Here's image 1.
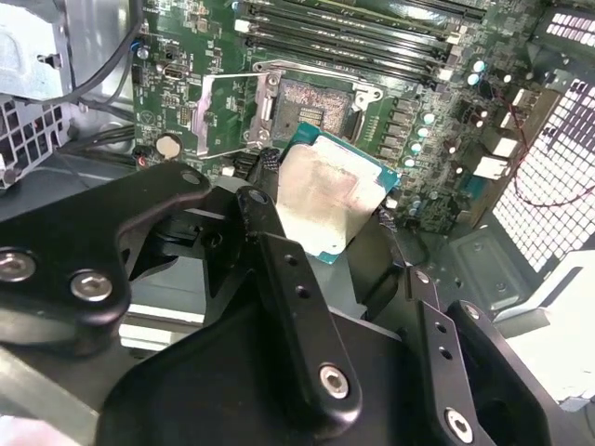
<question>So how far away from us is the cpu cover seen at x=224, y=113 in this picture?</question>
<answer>It's 302 mm away.</answer>
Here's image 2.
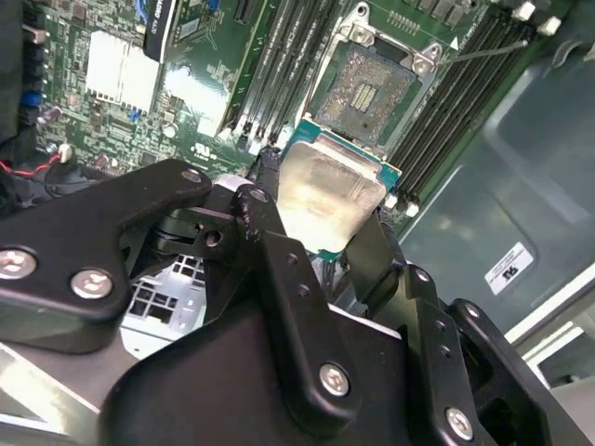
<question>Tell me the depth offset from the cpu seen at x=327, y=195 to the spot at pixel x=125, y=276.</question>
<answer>Just about -79 mm.</answer>
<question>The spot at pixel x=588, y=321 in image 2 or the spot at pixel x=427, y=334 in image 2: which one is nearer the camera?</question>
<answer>The spot at pixel x=427, y=334 in image 2 sits closer.</answer>
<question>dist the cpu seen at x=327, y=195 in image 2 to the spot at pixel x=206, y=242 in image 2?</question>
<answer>The distance is about 57 mm.</answer>
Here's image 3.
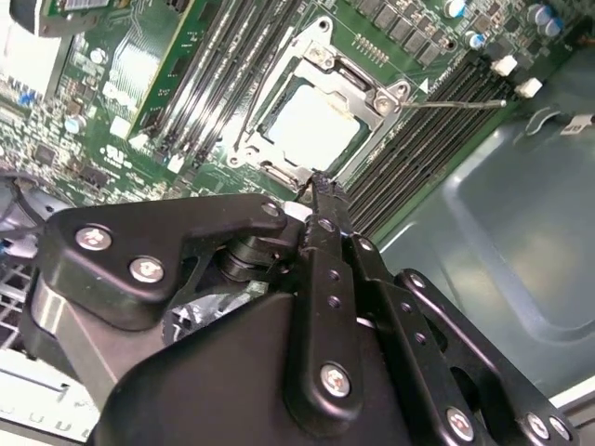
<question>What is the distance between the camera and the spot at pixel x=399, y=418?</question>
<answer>The depth is 69 mm.</answer>
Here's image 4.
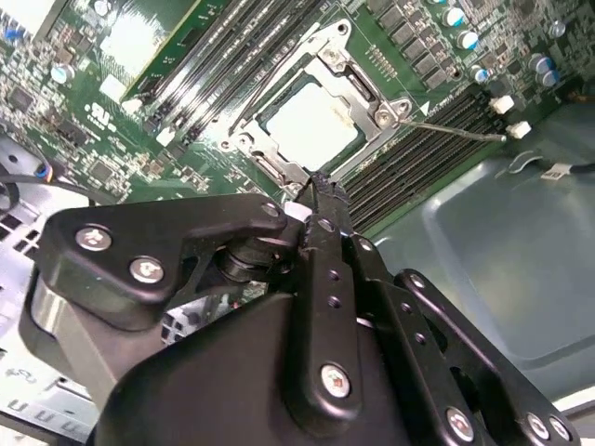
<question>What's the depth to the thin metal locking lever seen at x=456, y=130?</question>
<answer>About 217 mm from the camera.</answer>
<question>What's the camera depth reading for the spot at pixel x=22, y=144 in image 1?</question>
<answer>268 mm from the camera.</answer>
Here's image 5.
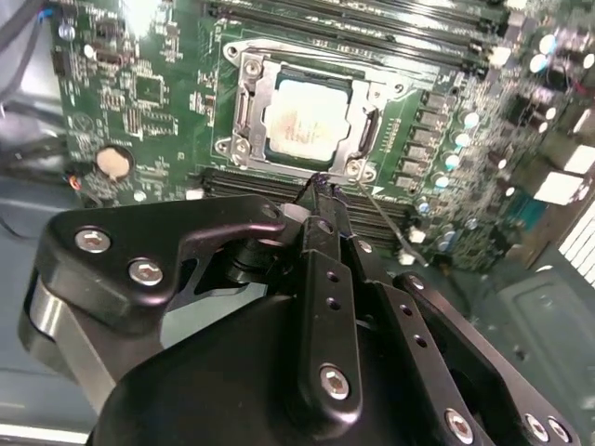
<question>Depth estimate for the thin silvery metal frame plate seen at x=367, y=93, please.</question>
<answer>About 204 mm from the camera.</answer>
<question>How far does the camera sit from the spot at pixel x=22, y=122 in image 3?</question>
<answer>About 223 mm.</answer>
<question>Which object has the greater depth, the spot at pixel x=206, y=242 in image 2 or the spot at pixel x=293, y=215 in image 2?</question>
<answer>The spot at pixel x=293, y=215 in image 2 is deeper.</answer>
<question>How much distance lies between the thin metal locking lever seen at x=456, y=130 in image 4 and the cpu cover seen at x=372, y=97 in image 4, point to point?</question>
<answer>Around 55 mm.</answer>
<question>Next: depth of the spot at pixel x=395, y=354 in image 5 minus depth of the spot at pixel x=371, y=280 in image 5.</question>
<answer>About -26 mm.</answer>
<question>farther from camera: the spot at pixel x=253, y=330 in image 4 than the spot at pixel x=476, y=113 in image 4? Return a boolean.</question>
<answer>False</answer>
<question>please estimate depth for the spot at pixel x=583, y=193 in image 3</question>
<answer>Estimated at 159 mm.</answer>
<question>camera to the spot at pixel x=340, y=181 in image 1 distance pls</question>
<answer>Estimated at 141 mm.</answer>
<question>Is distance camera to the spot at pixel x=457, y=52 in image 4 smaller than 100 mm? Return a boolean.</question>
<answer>False</answer>
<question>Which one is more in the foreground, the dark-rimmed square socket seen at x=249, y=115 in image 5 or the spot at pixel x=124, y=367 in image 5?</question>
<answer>Closer: the spot at pixel x=124, y=367 in image 5</answer>
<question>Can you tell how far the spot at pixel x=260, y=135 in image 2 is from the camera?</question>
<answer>It's about 274 mm away.</answer>
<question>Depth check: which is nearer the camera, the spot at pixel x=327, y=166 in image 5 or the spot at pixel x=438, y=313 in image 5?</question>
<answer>Closer: the spot at pixel x=438, y=313 in image 5</answer>
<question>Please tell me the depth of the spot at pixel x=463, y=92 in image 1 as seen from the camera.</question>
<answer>287 mm, roughly.</answer>
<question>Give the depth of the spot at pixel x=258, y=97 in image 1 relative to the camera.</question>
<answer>Roughly 282 mm from the viewpoint.</answer>
